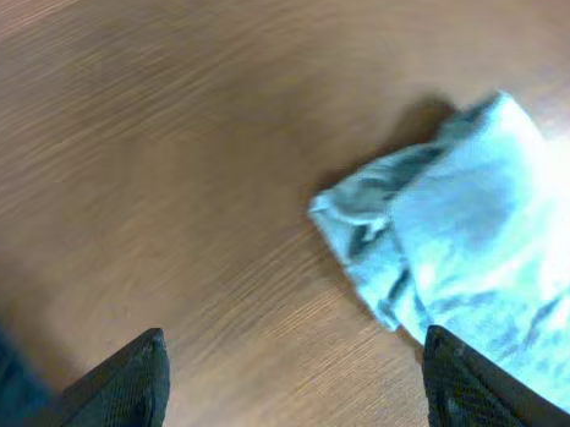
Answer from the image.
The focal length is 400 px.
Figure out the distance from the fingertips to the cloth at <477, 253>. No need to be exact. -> 9 inches
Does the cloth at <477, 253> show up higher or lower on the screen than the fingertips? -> higher
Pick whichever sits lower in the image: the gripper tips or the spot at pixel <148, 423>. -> the spot at pixel <148, 423>
